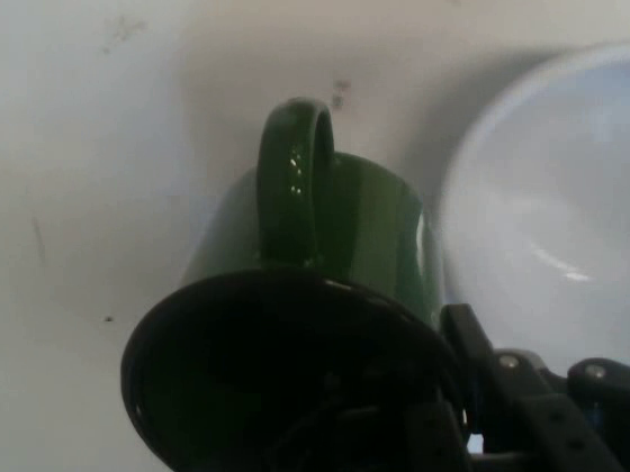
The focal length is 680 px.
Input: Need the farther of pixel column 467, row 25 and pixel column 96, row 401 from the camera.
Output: pixel column 96, row 401
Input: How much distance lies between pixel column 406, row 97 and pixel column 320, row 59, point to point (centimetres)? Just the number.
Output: 4.5
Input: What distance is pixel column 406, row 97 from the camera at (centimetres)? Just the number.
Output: 32.2
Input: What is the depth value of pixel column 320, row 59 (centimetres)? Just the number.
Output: 32.4
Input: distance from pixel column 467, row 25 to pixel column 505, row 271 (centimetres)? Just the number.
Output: 11.6
